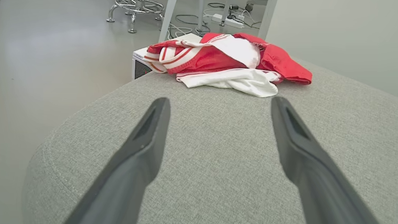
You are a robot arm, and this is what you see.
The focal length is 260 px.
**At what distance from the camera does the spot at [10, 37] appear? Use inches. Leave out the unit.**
47.1

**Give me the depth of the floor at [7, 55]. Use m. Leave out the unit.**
1.083

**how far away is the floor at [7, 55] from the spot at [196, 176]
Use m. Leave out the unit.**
1.187

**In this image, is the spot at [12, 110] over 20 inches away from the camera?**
Yes.

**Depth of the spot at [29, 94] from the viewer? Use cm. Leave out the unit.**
91.3

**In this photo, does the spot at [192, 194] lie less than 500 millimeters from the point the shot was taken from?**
Yes.

